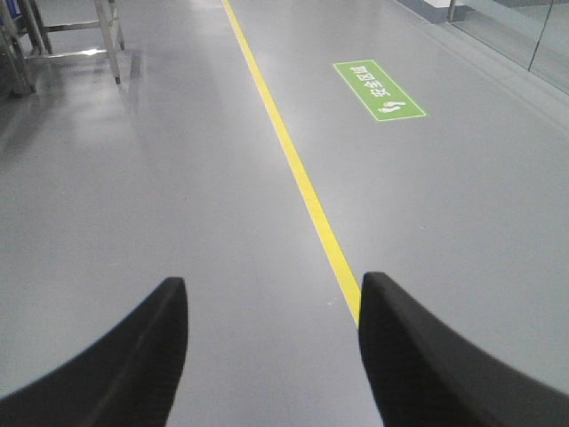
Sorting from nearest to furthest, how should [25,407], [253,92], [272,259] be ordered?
[25,407]
[272,259]
[253,92]

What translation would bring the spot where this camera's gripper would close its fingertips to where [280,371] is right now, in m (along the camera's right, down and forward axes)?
(0.017, 0.419, 1.013)

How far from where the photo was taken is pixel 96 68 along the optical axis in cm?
271.5

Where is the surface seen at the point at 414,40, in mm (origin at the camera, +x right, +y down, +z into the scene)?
(954, -1053, 3003)

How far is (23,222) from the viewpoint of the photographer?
160.0 centimetres

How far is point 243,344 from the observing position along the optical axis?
1.195 m

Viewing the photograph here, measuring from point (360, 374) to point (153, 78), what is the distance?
6.764ft

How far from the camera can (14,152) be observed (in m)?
1.977

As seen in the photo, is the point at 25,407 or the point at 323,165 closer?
the point at 25,407

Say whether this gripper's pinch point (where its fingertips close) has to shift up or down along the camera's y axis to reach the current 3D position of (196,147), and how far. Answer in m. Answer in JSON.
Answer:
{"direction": "up", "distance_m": 0.249}

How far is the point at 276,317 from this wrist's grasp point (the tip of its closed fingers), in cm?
118.5

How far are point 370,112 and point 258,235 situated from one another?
103.6 cm

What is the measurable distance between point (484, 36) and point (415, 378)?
3354 millimetres

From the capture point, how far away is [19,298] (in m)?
1.334

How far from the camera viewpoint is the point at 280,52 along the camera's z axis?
9.419 feet

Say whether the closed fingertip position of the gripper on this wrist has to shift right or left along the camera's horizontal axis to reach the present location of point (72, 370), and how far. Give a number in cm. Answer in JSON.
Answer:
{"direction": "left", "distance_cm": 3.4}

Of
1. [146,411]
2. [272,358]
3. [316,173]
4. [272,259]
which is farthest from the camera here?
[316,173]

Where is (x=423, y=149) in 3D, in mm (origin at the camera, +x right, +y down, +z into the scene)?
(656, -201, 1939)

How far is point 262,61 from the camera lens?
108.31 inches

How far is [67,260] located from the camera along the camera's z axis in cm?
145.3

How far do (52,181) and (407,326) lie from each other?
6.395 ft

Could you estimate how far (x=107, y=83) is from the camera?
253.3cm

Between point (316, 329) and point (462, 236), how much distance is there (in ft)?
2.099

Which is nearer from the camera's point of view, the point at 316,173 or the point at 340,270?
the point at 340,270

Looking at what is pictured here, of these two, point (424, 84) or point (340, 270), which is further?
point (424, 84)

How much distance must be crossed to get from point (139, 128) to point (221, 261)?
100.4cm

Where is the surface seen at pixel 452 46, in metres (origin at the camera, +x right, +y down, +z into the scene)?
(1.164, -0.975, 2.901)
